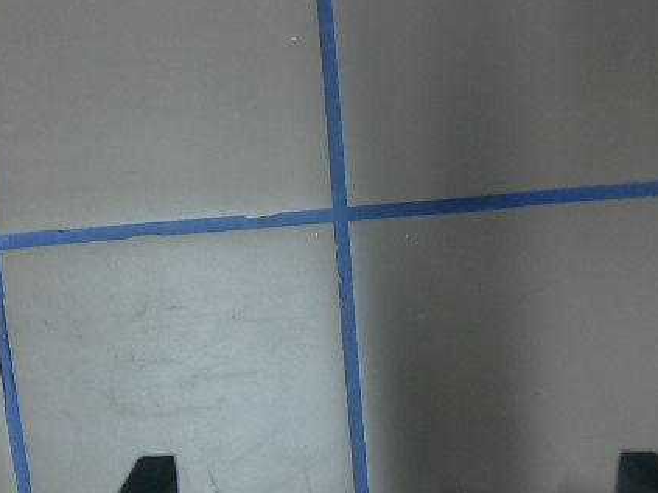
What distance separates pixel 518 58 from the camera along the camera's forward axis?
1.533 feet

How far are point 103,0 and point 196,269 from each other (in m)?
0.179

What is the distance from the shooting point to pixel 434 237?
1.574 ft

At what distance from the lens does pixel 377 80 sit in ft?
1.545

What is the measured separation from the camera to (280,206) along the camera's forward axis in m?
0.480

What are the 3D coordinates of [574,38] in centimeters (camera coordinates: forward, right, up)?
(46.5, 15.5, 13.1)

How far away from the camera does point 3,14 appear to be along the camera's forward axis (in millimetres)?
473

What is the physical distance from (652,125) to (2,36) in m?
0.419

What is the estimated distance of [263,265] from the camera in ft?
1.590

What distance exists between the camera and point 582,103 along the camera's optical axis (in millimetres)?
469

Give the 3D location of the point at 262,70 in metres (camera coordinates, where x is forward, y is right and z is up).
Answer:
(0.472, -0.042, 0.111)

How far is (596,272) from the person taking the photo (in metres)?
0.479

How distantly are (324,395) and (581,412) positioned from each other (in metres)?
0.176

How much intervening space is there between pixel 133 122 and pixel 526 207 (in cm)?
26.1

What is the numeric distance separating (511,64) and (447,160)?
0.072 m

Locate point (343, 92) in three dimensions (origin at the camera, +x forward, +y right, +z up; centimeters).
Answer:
(47.2, 0.9, 9.8)

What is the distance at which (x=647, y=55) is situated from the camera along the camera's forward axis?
465mm

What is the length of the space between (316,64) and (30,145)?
19.3 cm
